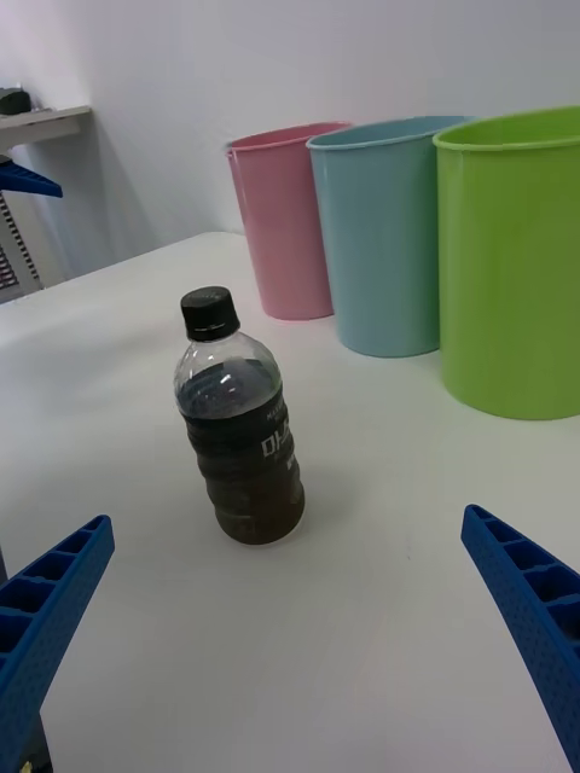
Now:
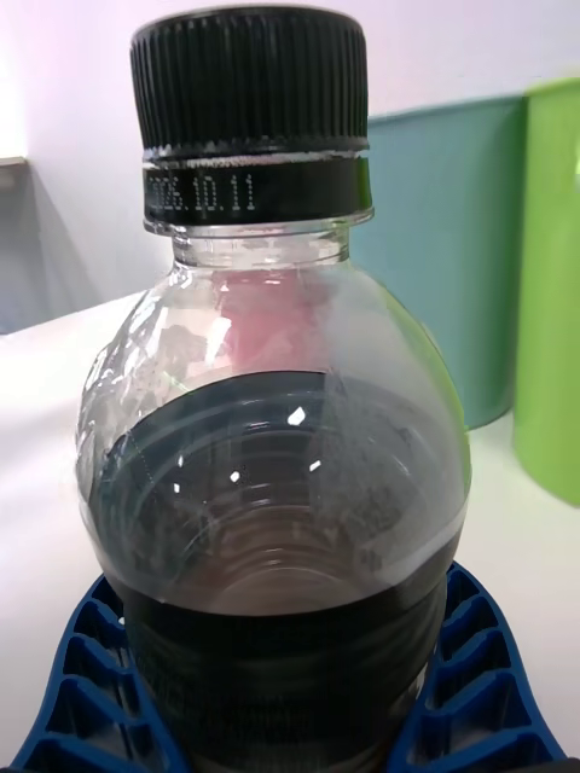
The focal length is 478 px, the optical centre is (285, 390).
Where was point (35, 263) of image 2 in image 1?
[98, 203]
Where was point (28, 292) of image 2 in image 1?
[92, 229]
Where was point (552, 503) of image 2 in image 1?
[453, 399]
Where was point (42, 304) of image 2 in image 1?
[105, 240]
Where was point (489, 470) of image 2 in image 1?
[423, 379]
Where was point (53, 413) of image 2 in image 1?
[132, 336]
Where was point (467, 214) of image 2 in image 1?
[410, 206]
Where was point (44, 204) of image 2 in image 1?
[106, 149]
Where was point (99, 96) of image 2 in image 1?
[156, 56]
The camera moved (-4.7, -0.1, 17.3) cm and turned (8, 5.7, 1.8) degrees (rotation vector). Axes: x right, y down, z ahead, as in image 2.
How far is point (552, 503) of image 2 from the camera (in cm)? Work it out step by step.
Same point in image 1: (453, 399)
Lens distortion: small
Without the rotation = (453, 399) rotated by (-8, -5.7, -1.8) degrees = (404, 461)
Parallax in x = 404 - 552 = -148 px
Pixels from centre = 404 - 285 = 119 px
Depth = (focal length × move right - pixels from centre × move ahead) / parallax = (478 × (-4.7) - 119 × 17.3) / (-148) = (-2246.6 - 2058.7) / (-148) = -4305.3 / (-148) = 29.1 cm
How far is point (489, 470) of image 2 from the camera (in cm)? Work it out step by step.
Same point in image 1: (423, 379)
Lens distortion: small
Without the rotation = (423, 379) rotated by (-8, -5.7, -1.8) degrees = (374, 442)
Parallax in x = 374 - 489 = -115 px
Pixels from centre = 374 - 285 = 89 px
Depth = (focal length × move right - pixels from centre × move ahead) / parallax = (478 × (-4.7) - 89 × 17.3) / (-115) = (-2246.6 - 1539.7) / (-115) = -3786.3 / (-115) = 32.9 cm
